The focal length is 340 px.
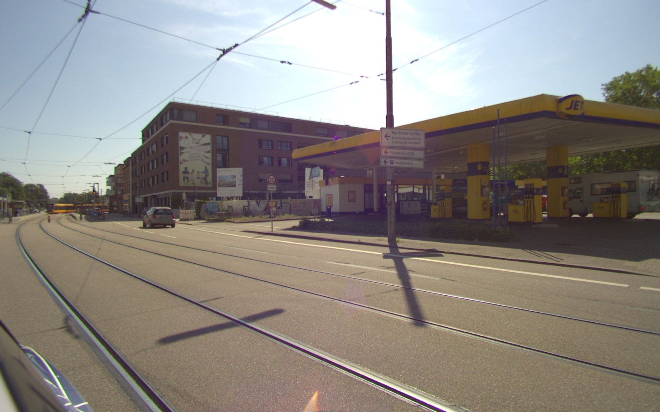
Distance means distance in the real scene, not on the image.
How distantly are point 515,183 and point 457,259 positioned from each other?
35347 millimetres

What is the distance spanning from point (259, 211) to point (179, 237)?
1962 centimetres

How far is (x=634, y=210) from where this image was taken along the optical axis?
20.4m

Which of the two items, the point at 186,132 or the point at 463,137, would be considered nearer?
the point at 463,137

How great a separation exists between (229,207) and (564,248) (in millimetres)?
33035

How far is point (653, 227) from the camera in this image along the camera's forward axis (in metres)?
15.6

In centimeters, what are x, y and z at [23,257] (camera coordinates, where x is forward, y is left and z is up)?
(1089, 957, -163)

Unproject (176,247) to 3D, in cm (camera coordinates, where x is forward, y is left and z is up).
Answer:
(1322, 572, -159)

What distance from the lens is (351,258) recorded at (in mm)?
9751

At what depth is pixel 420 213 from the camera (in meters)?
34.4

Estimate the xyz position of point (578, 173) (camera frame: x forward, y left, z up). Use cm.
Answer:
(2310, -1706, 202)

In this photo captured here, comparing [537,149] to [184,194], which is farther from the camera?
[184,194]

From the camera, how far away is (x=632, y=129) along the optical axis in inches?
700

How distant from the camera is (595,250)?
10205mm

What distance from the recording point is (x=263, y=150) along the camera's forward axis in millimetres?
61055

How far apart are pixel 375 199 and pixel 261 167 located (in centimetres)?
3330

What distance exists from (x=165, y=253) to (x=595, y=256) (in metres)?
12.6

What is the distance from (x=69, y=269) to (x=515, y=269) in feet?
36.0

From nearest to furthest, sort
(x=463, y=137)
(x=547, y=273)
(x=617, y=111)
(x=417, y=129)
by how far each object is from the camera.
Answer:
(x=547, y=273)
(x=417, y=129)
(x=617, y=111)
(x=463, y=137)

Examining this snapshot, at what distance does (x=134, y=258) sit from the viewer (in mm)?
10119

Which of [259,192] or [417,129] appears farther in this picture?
[259,192]

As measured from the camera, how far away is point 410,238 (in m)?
14.6

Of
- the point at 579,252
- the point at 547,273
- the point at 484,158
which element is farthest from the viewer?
the point at 484,158
